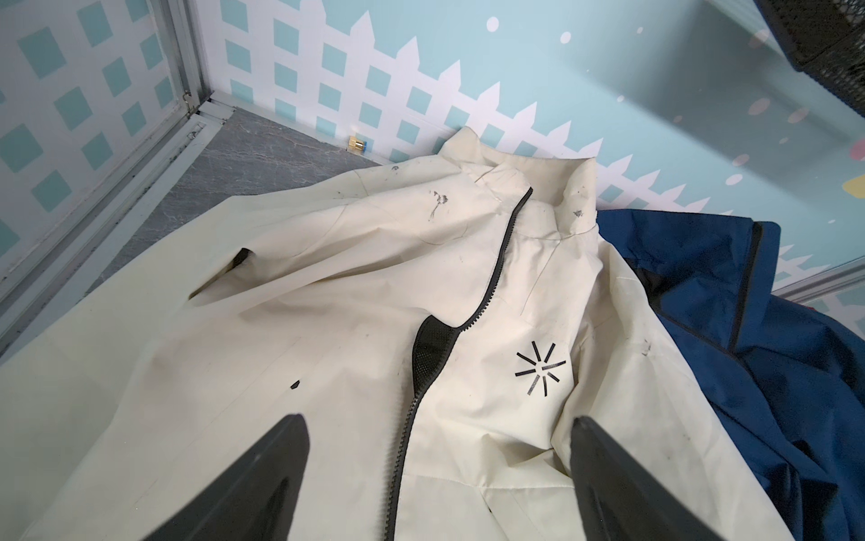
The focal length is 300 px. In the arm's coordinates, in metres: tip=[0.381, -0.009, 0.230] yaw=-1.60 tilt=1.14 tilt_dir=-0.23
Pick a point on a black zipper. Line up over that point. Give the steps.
Black zipper: at (491, 279)
Where the gripper would land: (341, 472)
Offset right in the image ≈ 0.102 m
Offset up in the image ≈ 0.142 m
Image right, in the arm's axes = (cos(yaw), sin(yaw)) = (cos(-1.60), sin(-1.60)) = (-0.029, -1.000)
Image up, in the arm's axes = (-sin(yaw), cos(yaw)) = (1.000, -0.029)
Move = offset right × image right + offset up × image up = 0.102 × (-0.029, -1.000) + 0.142 × (1.000, -0.029) = (0.139, -0.106) m
New position = tip + move = (0.381, -0.009) + (0.139, -0.106) = (0.520, -0.115) m
Length of the move = √(0.139² + (-0.106)²) = 0.175 m
Already lined up (within 0.02 m)? 0.175 ≥ 0.02, so no
